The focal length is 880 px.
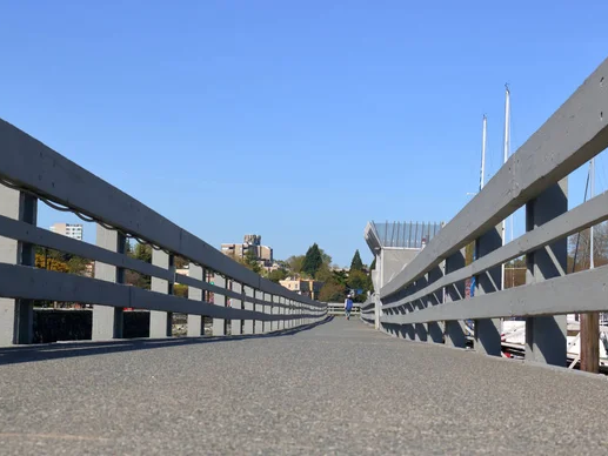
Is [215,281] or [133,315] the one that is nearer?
[215,281]

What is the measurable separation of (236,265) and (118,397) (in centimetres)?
1284

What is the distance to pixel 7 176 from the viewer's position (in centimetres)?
588

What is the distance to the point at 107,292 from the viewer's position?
7726 mm

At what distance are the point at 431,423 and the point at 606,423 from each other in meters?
0.66

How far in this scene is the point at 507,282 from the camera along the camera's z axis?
148ft

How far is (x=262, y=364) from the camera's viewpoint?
220 inches

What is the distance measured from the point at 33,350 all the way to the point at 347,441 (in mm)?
4076

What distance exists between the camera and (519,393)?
13.8ft

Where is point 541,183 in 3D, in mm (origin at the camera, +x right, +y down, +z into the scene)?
(1647, -306, 6075)

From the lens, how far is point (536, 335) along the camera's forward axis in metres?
6.45

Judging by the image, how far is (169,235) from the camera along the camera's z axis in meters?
10.3

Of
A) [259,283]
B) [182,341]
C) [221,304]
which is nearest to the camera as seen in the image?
[182,341]

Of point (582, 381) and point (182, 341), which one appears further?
point (182, 341)

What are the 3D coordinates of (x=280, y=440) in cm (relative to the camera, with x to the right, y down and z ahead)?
(-7, 64, 266)

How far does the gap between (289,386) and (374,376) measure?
2.79ft

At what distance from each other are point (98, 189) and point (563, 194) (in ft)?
12.8

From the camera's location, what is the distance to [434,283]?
11161 mm

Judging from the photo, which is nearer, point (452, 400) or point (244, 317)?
point (452, 400)

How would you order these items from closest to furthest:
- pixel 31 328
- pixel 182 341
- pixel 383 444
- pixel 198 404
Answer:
1. pixel 383 444
2. pixel 198 404
3. pixel 31 328
4. pixel 182 341

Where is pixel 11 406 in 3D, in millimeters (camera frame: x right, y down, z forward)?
(-1073, 653, 3215)

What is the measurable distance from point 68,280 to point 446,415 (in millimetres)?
4129

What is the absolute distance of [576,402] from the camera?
12.6ft
